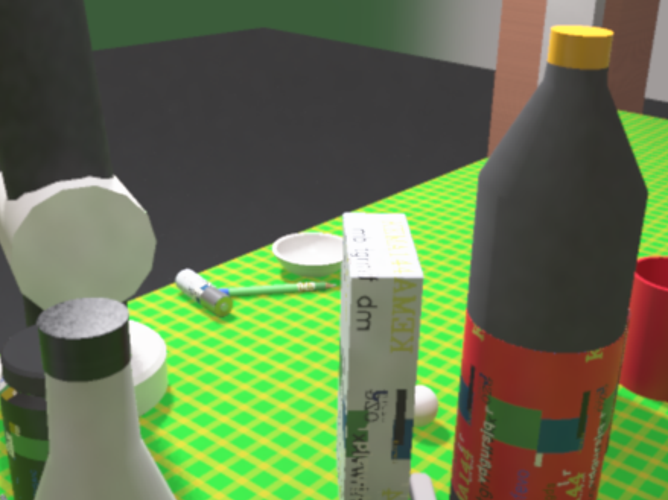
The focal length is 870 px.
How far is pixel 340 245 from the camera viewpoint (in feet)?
3.001

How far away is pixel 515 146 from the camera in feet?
1.416

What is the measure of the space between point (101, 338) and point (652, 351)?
1.642 feet

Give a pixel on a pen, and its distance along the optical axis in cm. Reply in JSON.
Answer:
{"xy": [277, 289], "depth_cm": 84.4}

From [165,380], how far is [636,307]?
370 millimetres

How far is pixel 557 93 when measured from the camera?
0.420 meters

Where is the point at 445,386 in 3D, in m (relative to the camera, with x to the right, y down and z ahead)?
(0.090, 0.110, 0.700)

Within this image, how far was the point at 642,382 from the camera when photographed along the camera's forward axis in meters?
0.686

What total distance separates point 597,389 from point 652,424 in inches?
9.05

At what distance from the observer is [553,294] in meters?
0.430

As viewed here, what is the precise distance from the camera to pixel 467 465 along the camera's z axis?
49.9 centimetres

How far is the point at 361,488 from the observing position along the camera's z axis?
51.5 centimetres

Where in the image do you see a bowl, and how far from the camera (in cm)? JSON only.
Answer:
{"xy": [309, 253], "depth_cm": 92.3}

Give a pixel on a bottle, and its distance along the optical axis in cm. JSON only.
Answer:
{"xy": [545, 322], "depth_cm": 43.7}

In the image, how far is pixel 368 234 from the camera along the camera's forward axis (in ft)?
1.686

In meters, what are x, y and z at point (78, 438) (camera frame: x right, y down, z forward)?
(-0.088, 0.065, 0.309)

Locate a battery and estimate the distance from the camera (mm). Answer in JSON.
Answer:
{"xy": [204, 294], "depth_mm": 806}
